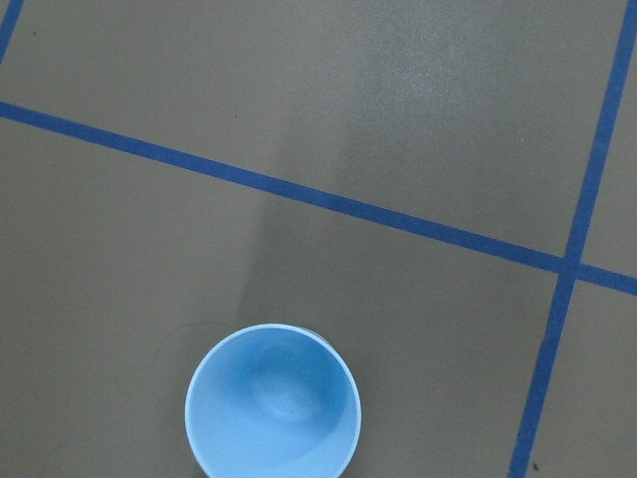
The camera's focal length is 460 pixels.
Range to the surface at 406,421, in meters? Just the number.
0.275
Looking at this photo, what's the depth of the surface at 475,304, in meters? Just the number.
0.279
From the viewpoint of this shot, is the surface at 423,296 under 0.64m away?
yes
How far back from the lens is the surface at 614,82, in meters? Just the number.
0.286
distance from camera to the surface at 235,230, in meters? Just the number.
0.292
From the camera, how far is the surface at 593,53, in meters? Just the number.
0.288
